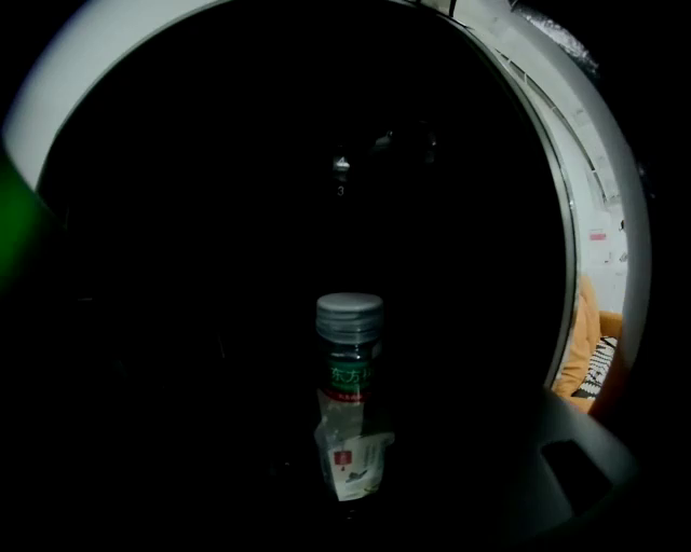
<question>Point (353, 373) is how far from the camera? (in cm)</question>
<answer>8.2 cm</answer>
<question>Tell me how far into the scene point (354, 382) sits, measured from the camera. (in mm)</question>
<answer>82 mm</answer>
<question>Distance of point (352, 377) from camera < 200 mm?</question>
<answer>Yes</answer>
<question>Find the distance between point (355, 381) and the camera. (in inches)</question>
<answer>3.2 in</answer>
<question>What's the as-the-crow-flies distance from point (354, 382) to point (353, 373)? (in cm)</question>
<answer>0.6 cm</answer>
